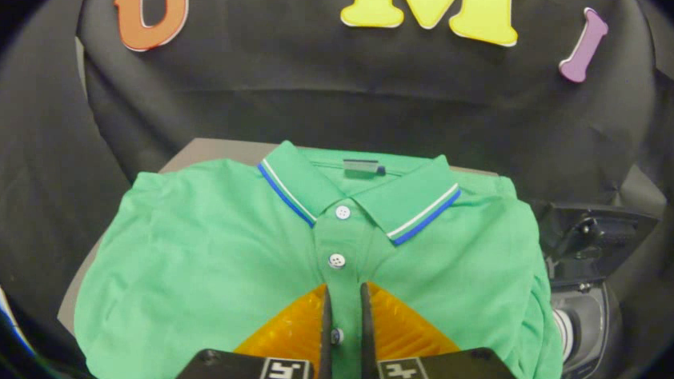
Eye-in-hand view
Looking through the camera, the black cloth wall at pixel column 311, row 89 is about 56 cm away.
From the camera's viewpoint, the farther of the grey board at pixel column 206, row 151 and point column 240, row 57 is point column 240, row 57.
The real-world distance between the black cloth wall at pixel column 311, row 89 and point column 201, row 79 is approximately 29 cm.
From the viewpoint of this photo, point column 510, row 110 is 54 cm away.
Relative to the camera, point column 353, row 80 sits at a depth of 53 cm.
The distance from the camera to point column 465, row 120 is 58 cm.
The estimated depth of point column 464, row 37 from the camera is 40 cm.
